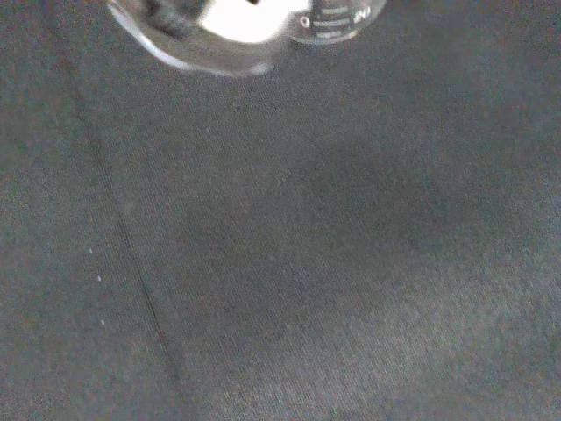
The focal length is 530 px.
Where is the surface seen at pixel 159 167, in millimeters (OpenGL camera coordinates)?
(-38, 13, -165)

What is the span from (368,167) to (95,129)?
0.086m

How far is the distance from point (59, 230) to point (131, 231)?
2.1cm

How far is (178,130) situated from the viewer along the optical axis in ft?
0.554

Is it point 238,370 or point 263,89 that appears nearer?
point 238,370

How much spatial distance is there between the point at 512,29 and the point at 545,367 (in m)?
0.111

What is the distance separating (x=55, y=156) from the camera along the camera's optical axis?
0.539ft

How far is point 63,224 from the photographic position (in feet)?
0.523

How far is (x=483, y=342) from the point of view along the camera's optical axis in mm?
158

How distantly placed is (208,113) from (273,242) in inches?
1.83

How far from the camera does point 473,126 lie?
0.574 ft

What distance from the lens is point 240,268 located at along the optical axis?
159 mm

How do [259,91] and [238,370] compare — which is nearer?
[238,370]

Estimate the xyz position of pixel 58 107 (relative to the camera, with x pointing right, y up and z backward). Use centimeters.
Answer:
(-7.0, 3.2, -16.8)

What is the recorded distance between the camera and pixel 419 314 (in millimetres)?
159

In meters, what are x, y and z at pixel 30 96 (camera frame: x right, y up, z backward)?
(-0.079, 0.036, -0.168)

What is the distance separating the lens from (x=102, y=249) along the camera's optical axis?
158 millimetres

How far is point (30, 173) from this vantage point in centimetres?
16.3

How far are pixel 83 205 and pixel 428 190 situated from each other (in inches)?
4.16

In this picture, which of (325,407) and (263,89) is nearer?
(325,407)

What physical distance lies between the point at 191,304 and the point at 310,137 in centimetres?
6.4
